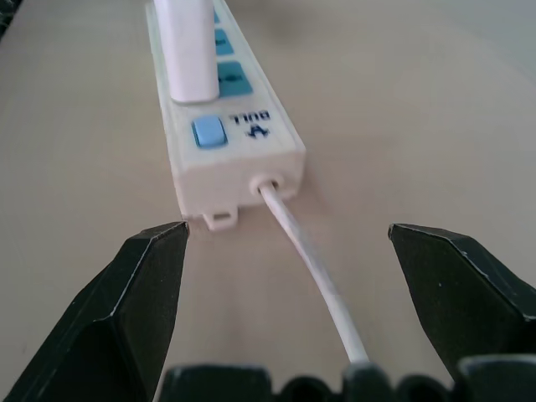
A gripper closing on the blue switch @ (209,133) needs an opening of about 0.5 inches.
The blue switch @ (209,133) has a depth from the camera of 5.8 inches.
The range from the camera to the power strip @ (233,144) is 5.8 inches.
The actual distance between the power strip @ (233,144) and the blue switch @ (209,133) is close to 0.4 inches.
